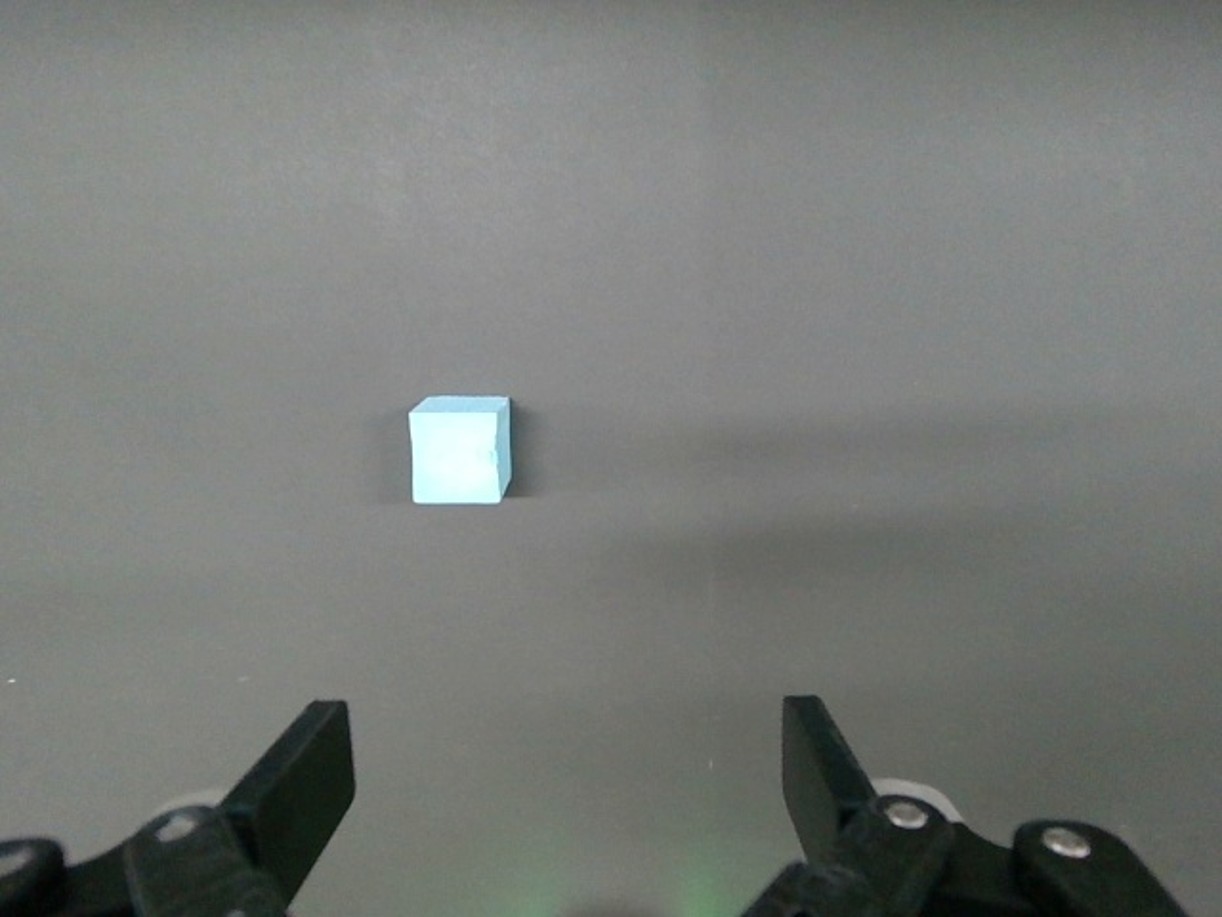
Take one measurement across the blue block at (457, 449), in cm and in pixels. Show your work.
True size ~ 6.3 cm
Opposite edges: (413, 449), (508, 449)
Size in pixels = 508 - 413 = 95 px
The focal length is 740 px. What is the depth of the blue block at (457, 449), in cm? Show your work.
Distance = focal length * true size / size in pixels = 740 * 6.3 / 95 = 49.1 cm
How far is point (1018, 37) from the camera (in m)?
0.47
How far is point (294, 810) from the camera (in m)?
0.12
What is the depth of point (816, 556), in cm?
57.0
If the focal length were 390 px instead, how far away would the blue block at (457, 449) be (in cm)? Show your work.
Distance = focal length * true size / size in pixels = 390 * 6.3 / 95 = 25.9 cm
